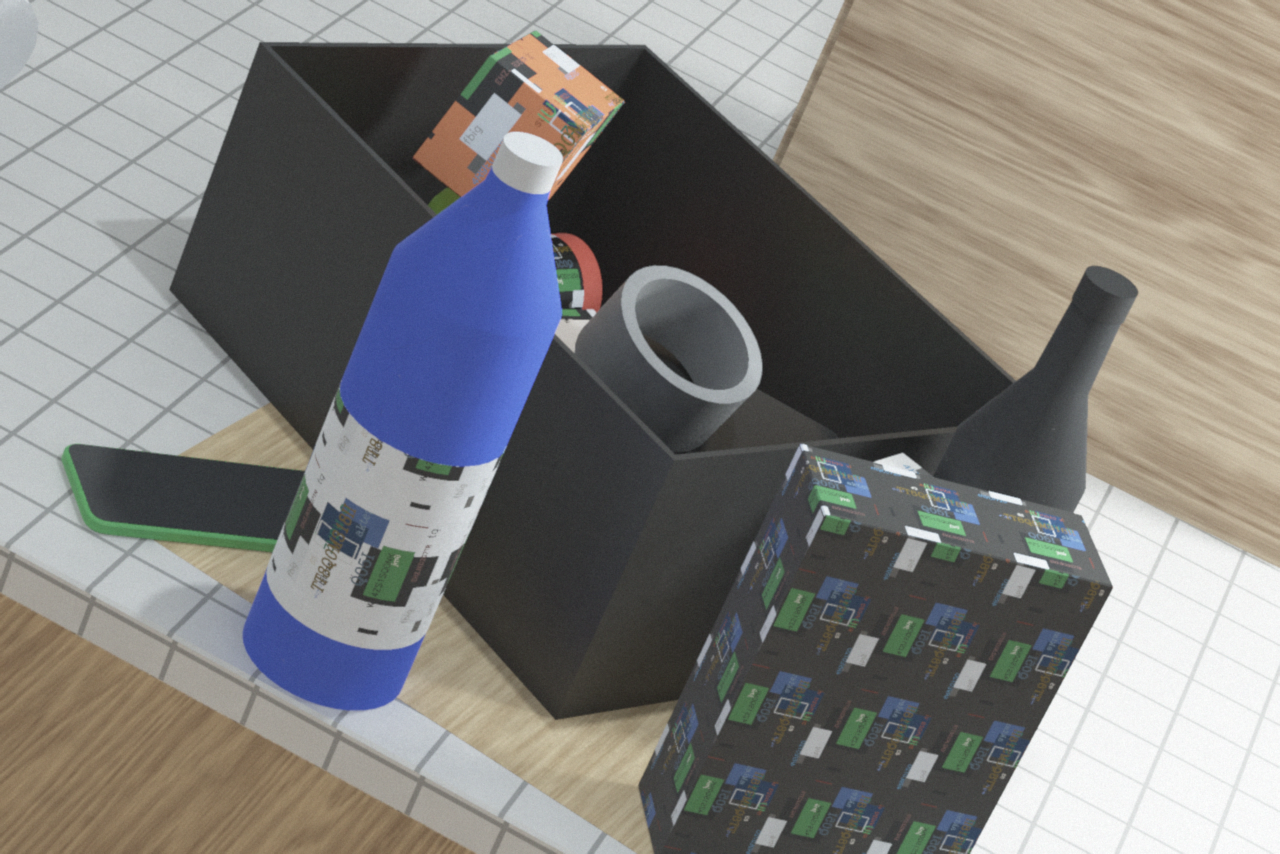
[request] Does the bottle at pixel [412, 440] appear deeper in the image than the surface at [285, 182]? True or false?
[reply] false
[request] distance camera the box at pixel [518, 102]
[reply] 6.6 ft
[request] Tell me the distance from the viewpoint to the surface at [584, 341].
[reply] 6.6 ft
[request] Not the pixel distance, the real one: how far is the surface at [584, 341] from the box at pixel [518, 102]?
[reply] 0.5 ft
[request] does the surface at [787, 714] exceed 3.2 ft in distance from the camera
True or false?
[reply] true
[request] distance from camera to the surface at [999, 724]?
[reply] 5.9 ft
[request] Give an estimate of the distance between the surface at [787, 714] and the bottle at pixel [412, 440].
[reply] 0.8 ft
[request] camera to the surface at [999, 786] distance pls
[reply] 6.0 ft
